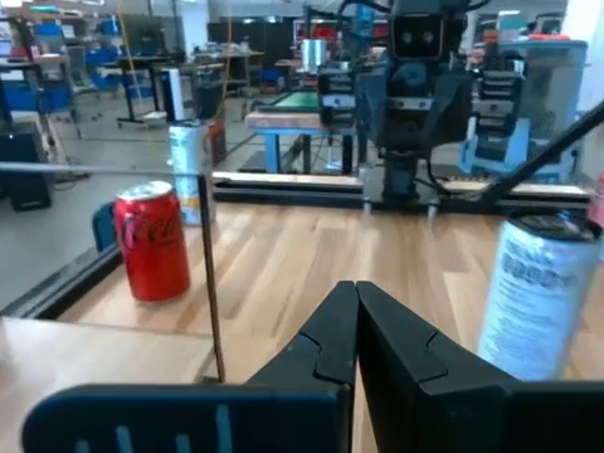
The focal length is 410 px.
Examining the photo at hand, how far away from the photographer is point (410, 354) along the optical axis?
0.215ft

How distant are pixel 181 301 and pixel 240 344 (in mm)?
106

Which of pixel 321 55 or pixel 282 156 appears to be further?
pixel 321 55

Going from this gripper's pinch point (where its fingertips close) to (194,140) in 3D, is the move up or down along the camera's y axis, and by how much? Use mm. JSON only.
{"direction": "up", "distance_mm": 145}

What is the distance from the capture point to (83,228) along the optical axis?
2.879 m

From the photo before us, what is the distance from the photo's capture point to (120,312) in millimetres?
440

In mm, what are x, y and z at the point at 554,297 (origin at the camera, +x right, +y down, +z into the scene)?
(150, 42, 234)

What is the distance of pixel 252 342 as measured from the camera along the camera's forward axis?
39.0 centimetres

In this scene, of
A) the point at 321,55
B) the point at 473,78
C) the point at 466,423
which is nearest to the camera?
the point at 466,423

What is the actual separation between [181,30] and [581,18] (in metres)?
4.002

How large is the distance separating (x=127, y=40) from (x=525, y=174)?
15.748 feet

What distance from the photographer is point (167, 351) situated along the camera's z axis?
0.313 metres

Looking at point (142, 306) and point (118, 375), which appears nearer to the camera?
point (118, 375)

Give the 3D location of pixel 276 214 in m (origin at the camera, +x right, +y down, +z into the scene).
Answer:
(-0.043, -0.020, 0.690)

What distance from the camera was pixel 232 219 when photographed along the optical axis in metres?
0.676

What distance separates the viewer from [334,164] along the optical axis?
128.00 inches

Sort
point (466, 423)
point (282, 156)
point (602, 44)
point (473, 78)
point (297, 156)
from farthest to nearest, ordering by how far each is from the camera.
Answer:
point (602, 44)
point (297, 156)
point (282, 156)
point (473, 78)
point (466, 423)

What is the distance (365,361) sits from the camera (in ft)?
0.289

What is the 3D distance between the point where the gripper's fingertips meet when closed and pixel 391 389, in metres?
0.039

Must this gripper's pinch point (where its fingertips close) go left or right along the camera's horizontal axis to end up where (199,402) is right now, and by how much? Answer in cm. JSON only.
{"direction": "left", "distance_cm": 2.4}

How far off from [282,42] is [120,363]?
15.489 feet

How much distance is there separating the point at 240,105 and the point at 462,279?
4747 mm

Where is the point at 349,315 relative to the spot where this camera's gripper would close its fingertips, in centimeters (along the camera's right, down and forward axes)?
(-0.5, -0.2, -2.6)

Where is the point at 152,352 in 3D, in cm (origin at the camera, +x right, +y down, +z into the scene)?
(-11.3, 9.6, 31.2)

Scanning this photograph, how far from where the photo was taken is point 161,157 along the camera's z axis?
14.334 feet

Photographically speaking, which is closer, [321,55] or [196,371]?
[196,371]

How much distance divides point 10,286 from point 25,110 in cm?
269.6
